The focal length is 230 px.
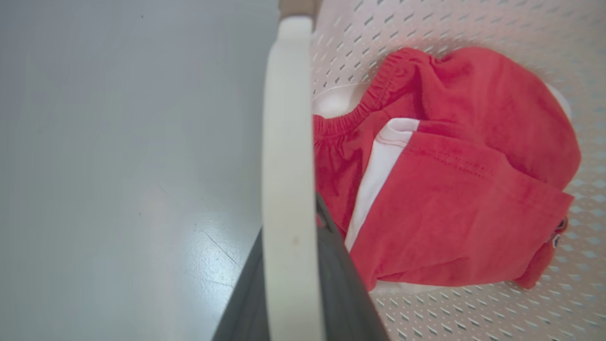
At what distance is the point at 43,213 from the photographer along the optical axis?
0.588 feet

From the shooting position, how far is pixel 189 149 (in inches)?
7.61

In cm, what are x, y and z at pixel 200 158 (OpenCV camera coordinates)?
(-8.5, -0.5, 19.4)

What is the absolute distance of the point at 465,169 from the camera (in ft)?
0.452

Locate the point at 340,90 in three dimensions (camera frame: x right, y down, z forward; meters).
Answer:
(0.032, -0.061, 0.191)

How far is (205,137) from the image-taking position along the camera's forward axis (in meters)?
0.194

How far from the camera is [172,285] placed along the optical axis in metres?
0.194

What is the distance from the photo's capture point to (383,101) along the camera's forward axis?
0.172 m

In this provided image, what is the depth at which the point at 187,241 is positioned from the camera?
194 mm

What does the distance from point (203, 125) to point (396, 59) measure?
0.524ft

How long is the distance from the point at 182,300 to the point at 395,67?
0.830 feet

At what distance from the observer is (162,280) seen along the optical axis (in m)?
0.193

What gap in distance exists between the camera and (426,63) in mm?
163

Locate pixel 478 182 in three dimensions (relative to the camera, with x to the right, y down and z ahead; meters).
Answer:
(0.108, 0.011, 0.138)
